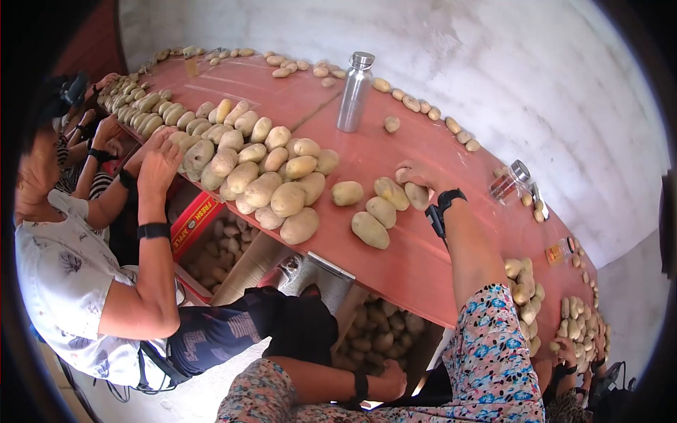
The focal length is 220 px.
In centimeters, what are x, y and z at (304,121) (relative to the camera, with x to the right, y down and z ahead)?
(-13.1, -32.3, 61.3)

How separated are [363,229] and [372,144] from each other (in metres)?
0.314

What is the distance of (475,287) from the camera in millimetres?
257

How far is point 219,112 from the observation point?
46.6 centimetres

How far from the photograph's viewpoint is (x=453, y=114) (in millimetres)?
750

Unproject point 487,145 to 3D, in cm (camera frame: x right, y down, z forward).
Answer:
(61.7, -35.2, 76.2)

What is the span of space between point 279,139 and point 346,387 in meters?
0.508

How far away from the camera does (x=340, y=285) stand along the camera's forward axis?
811 millimetres

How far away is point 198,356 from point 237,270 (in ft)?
0.866

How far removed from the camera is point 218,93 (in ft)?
2.098

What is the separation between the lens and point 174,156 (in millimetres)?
285

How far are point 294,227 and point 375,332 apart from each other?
46.7 cm

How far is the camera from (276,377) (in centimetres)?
23.7

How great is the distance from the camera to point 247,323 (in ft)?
1.103

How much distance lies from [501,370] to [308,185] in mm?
438

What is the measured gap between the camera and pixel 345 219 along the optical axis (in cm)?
48.5

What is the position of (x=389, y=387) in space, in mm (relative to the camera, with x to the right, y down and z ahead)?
(76, 290, 304)

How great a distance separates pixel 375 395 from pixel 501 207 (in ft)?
2.307
